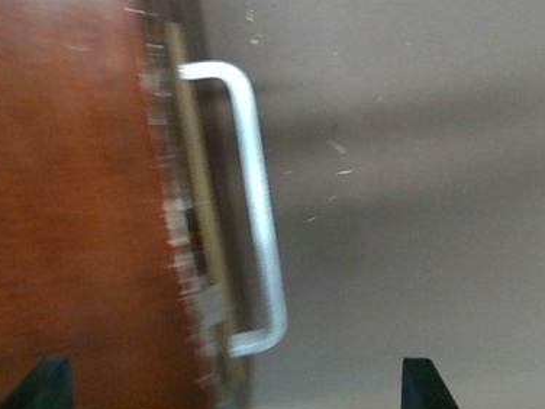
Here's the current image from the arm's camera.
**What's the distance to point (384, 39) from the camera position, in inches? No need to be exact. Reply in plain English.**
Point (384, 39) is at a depth of 16 inches.

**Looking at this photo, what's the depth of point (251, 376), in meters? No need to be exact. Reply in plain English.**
Point (251, 376) appears at a camera distance of 0.52 meters.

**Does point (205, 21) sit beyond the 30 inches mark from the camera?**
no

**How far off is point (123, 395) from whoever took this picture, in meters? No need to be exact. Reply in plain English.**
Point (123, 395) sits 0.27 meters from the camera.

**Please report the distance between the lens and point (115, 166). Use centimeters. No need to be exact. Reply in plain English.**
The distance between the lens and point (115, 166) is 23 centimeters.

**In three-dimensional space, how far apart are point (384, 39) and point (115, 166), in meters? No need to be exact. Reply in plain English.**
The segment joining point (384, 39) and point (115, 166) has a length of 0.26 meters.

